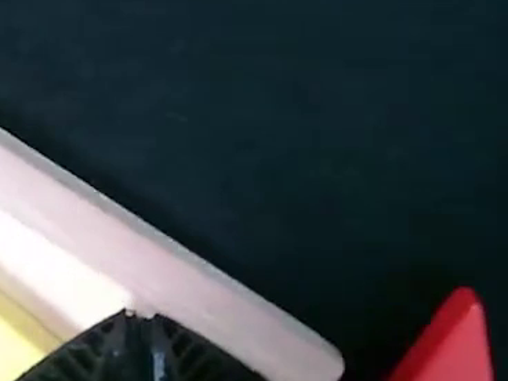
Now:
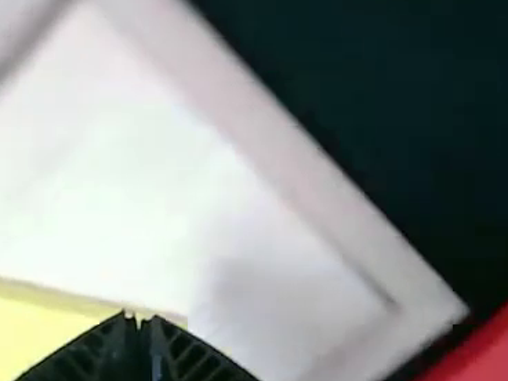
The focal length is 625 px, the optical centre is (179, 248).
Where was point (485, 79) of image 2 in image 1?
[304, 103]
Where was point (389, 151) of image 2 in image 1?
[213, 206]
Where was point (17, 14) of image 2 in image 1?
out of view
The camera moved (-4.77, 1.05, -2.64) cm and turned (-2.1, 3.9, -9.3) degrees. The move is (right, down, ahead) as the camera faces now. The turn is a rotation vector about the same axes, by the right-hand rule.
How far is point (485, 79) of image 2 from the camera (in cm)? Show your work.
Match in image 1: (304, 103)
Lens distortion: small
Corrected for the turn = (304, 103) rotated by (2.1, -3.9, 9.3) degrees = (285, 99)
Parallax in x = 285 − 485 = -200 px
Pixels from centre = 285 − 179 = 106 px
Depth = (focal length × move right − pixels from centre × move ahead) / parallax = (625 × (-4.77) − 106 × (-2.64)) / (-200) = (-2981.25 − (-279.84)) / (-200) = -2701.41 / (-200) = 13.5 cm
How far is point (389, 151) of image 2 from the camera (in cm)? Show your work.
Match in image 1: (213, 206)
Lens distortion: small
Corrected for the turn = (213, 206) rotated by (2.1, -3.9, 9.3) degrees = (179, 186)
Parallax in x = 179 − 389 = -210 px
Pixels from centre = 179 − 179 = 0 px
Depth = (focal length × move right − pixels from centre × move ahead) / parallax = (625 × (-4.77) − 0 × (-2.64)) / (-210) = (-2981.25 − 0) / (-210) = -2981.25 / (-210) = 14.2 cm
